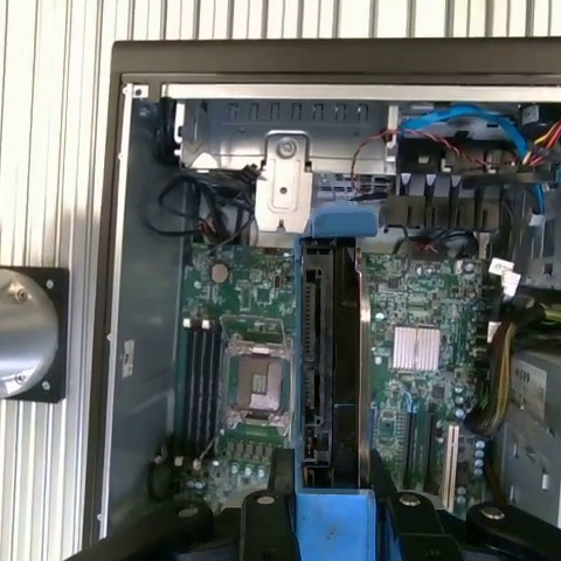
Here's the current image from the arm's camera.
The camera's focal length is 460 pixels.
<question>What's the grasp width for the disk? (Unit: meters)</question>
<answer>0.014 meters</answer>
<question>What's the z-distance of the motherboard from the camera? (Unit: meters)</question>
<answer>0.462 meters</answer>
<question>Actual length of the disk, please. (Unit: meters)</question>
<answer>0.061 meters</answer>
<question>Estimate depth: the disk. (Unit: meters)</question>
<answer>0.111 meters</answer>
